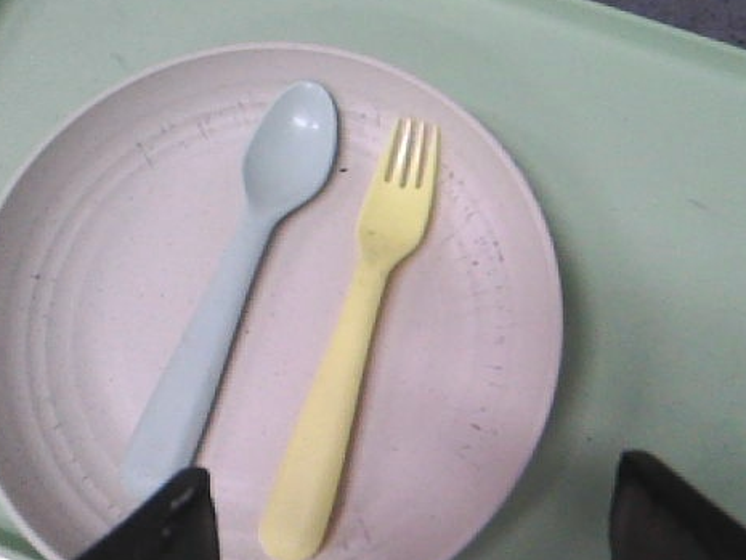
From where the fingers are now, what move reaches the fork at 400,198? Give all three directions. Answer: 0.8cm left, 0.6cm up, 18.6cm forward.
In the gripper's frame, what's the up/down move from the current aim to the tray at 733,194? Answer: 0.4cm up.
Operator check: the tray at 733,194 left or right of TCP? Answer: Right.
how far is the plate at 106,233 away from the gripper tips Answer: Roughly 21.3cm.
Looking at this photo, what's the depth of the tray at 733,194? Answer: Roughly 30.2cm.
